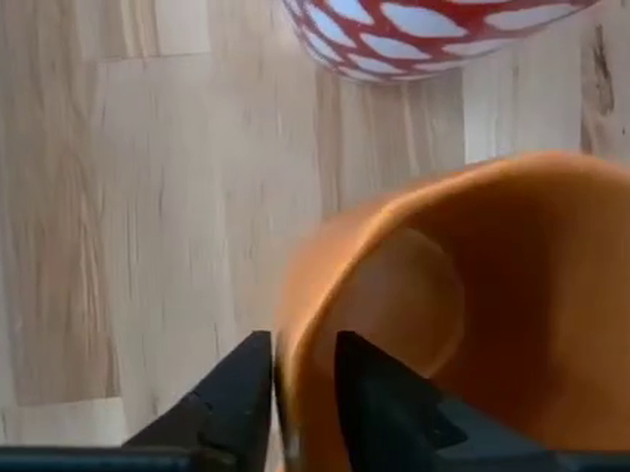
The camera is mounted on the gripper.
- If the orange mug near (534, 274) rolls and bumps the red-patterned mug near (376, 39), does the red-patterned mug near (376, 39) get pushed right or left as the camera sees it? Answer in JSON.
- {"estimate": "left"}
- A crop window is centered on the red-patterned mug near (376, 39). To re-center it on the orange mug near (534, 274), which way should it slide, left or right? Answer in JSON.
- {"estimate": "right"}
